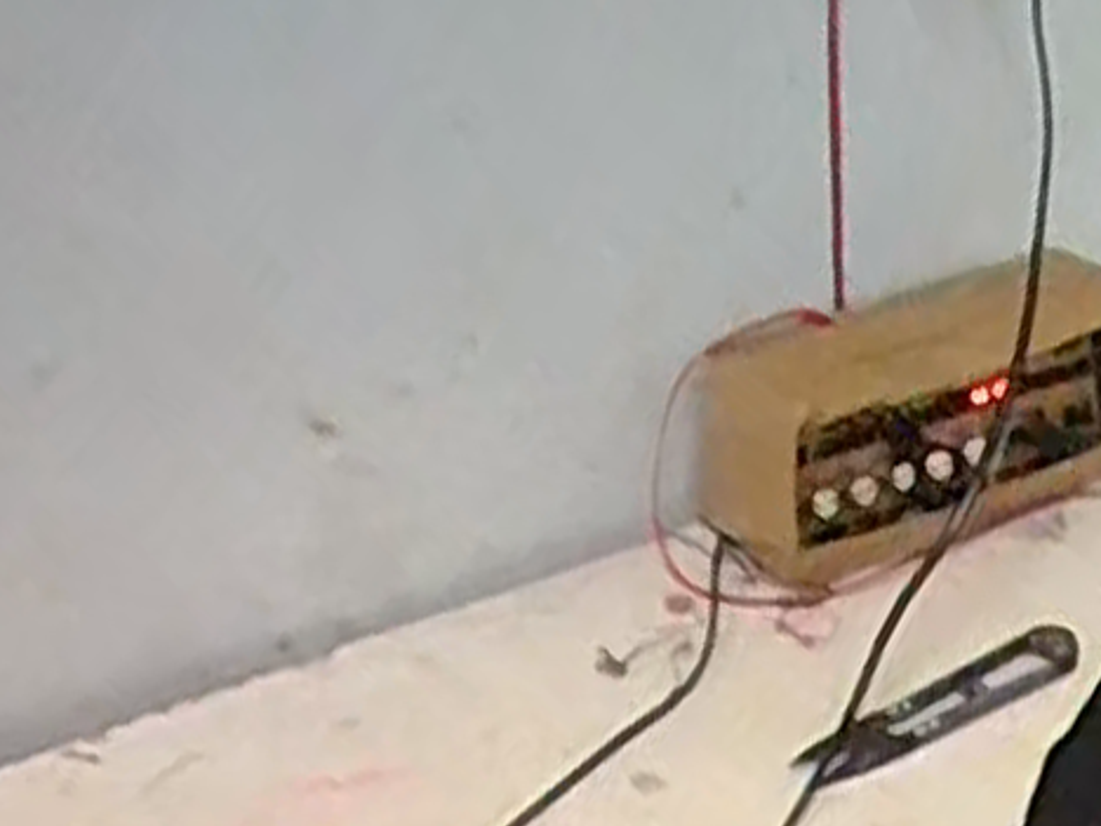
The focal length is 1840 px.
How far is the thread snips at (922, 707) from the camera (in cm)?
64.1
